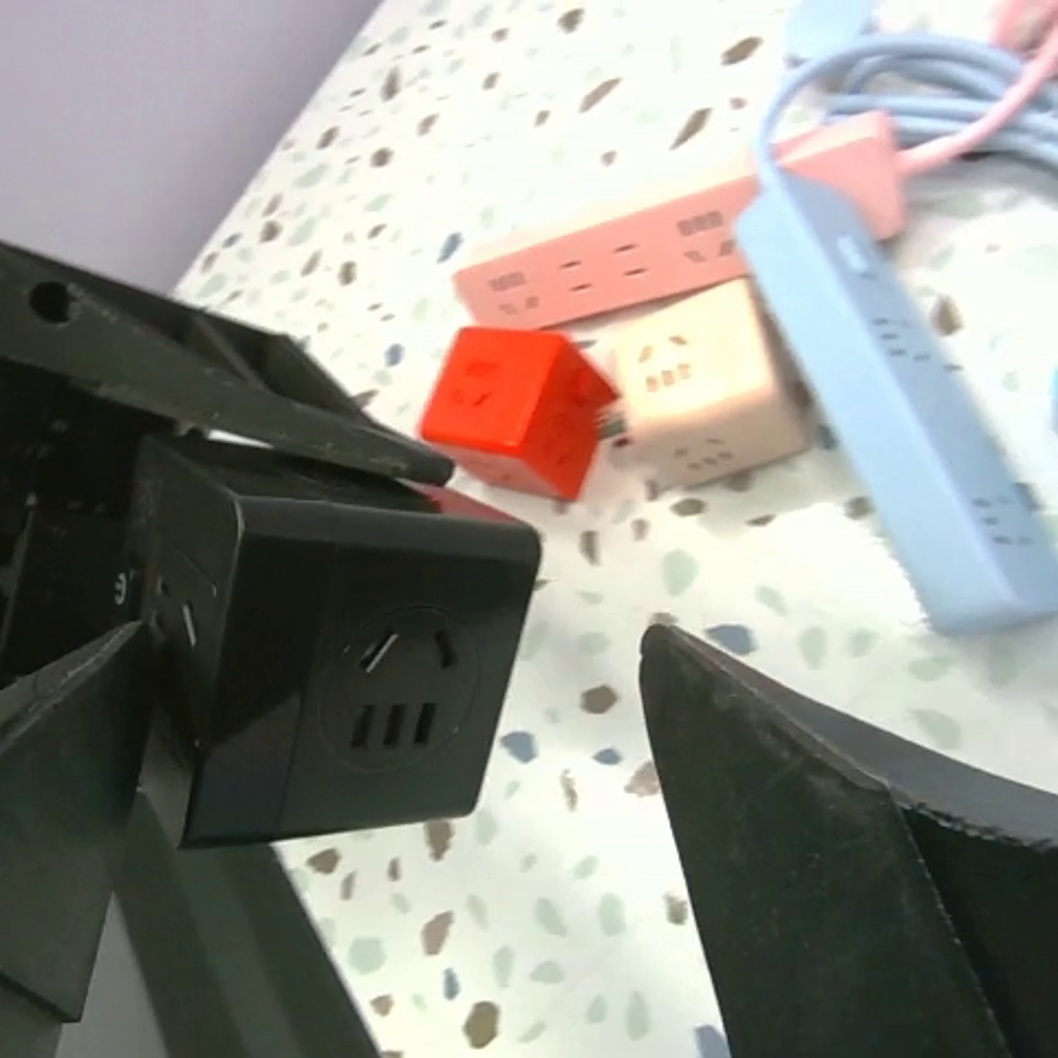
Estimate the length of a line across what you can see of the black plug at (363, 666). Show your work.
Real size ~ 6.1 cm
Edge pixels: (164, 638), (506, 687)
Size in pixels = sqrt((506 - 164)**2 + (687 - 638)**2) = 345 px
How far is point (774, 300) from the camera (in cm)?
30.9
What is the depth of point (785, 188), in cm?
30.7
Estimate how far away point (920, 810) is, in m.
0.07
